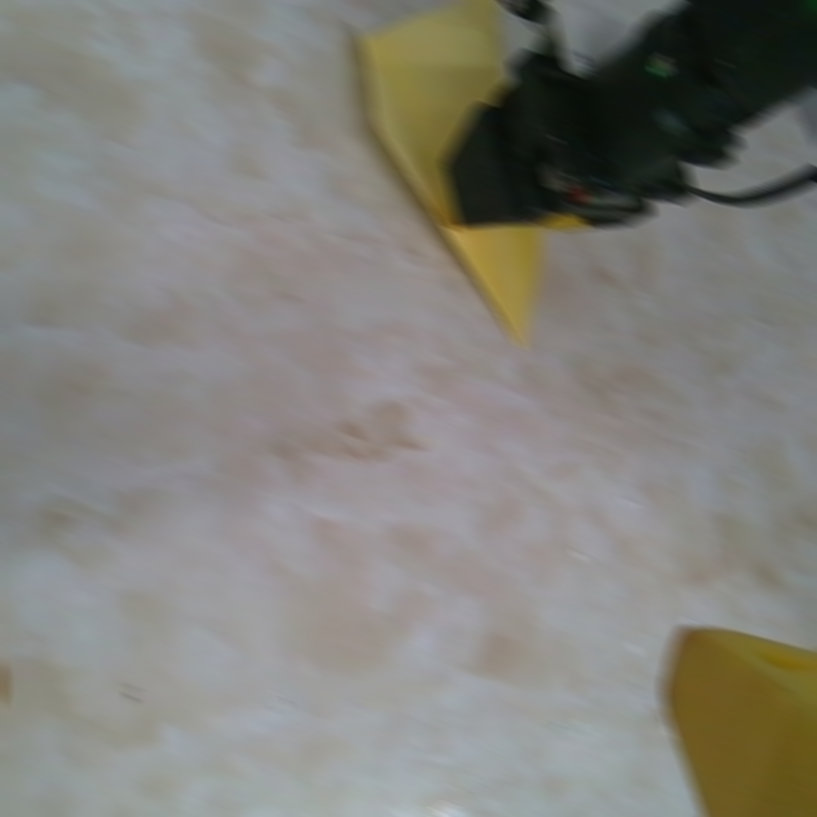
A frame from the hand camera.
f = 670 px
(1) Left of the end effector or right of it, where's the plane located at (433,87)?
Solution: Looks like right.
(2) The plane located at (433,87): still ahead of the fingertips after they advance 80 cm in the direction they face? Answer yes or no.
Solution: no
